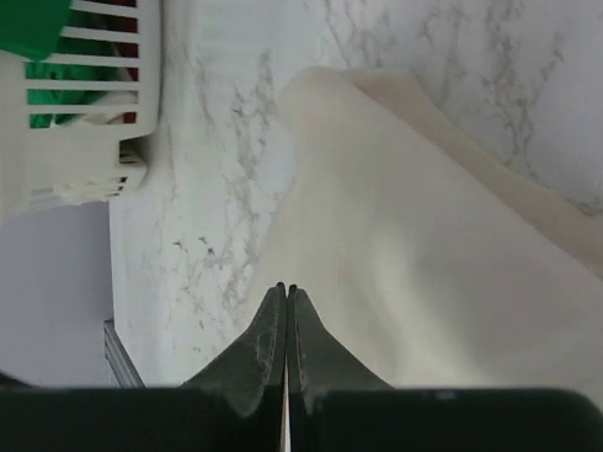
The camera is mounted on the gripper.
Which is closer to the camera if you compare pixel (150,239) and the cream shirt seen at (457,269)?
Pretty sure it's the cream shirt seen at (457,269).
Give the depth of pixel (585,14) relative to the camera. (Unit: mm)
Roughly 162 millimetres from the viewpoint.
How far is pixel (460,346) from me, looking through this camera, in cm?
Estimated at 15 centimetres.
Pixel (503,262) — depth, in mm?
Its depth is about 150 millimetres.
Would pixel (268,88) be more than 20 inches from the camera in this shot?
No.
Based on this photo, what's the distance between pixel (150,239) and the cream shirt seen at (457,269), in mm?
That's roughly 485 millimetres.
